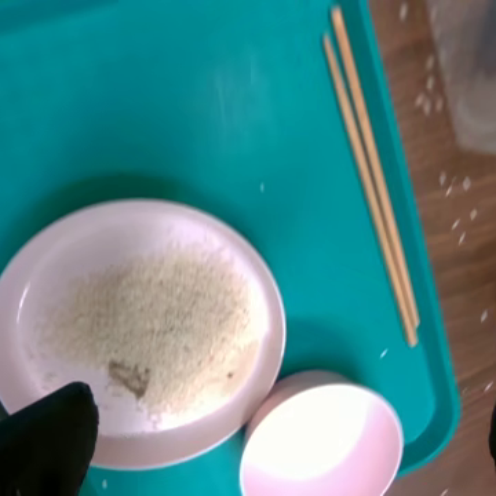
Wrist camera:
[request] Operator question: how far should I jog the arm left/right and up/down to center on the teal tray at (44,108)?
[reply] 5.9 in to the left and 1.2 in up in the gripper frame.
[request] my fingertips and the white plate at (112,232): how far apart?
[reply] It measures 8.8 in.
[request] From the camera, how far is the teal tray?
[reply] It's about 10.5 in away.
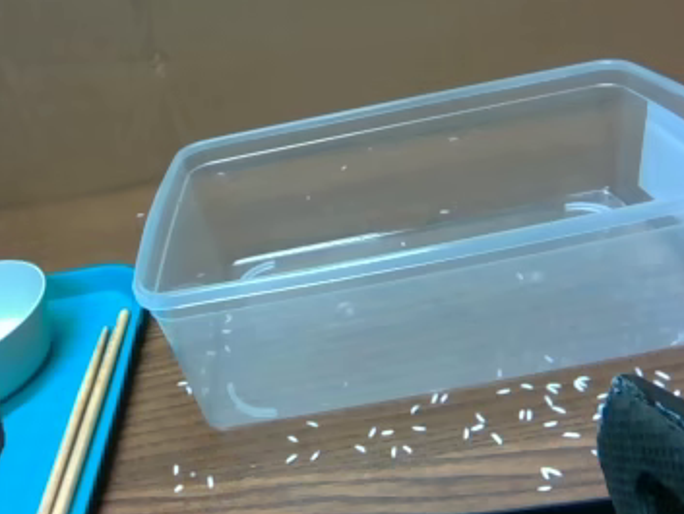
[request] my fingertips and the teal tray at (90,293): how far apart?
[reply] It measures 16.5 in.
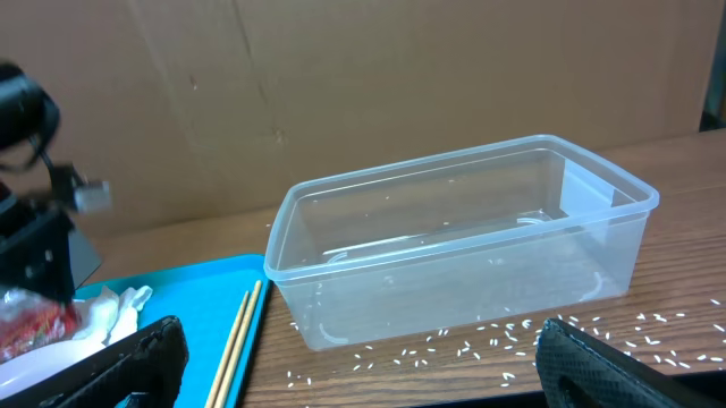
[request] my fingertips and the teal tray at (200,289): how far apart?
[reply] It measures 16.7 in.
